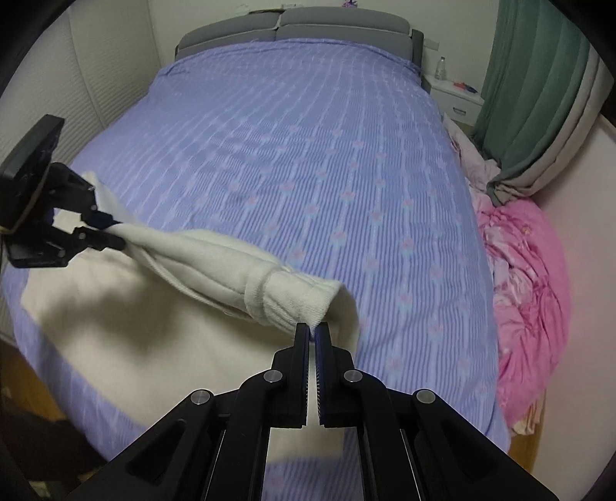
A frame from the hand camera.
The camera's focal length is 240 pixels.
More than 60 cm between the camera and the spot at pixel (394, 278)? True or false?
false
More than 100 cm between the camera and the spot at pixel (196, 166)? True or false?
false
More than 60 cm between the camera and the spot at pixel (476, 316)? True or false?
false
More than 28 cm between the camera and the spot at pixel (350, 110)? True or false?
true
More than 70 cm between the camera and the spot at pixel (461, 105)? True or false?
true
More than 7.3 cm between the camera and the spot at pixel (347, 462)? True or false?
true
